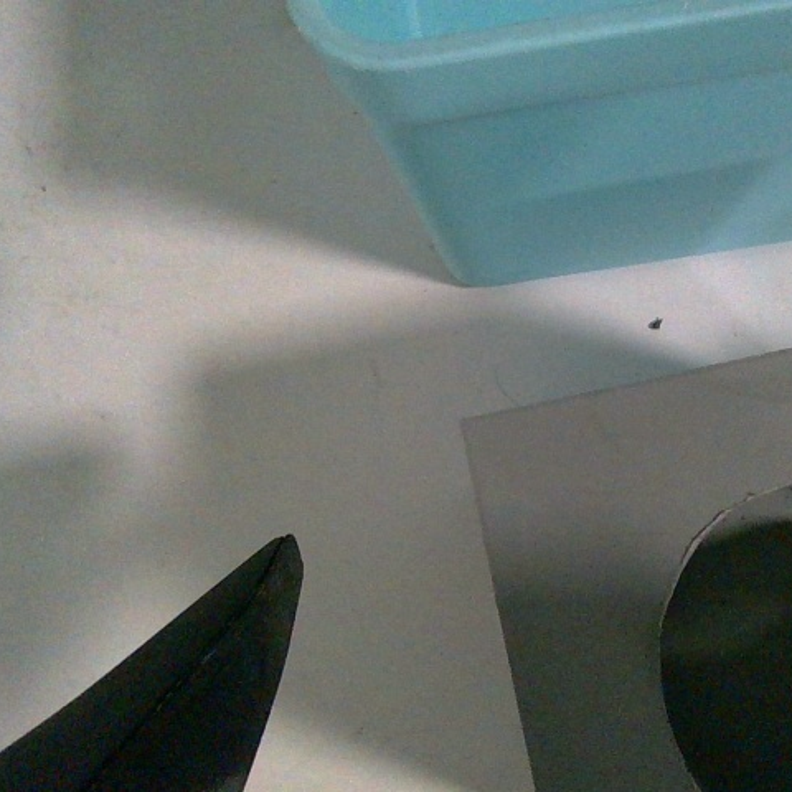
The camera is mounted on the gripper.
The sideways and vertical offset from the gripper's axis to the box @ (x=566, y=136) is 0.3 centimeters right and 5.4 centimeters up.
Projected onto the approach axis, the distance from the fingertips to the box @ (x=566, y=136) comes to 3.6 centimeters.
